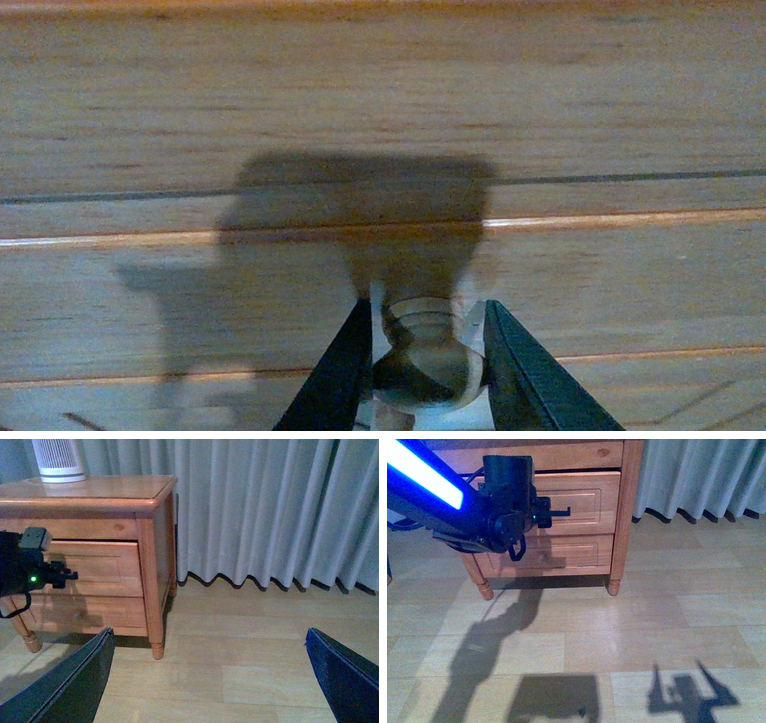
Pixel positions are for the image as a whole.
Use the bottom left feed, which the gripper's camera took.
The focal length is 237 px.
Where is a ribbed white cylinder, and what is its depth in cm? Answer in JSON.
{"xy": [58, 459], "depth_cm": 64.3}
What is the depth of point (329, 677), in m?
0.087
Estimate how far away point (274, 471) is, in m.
0.847
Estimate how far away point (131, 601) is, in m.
0.604
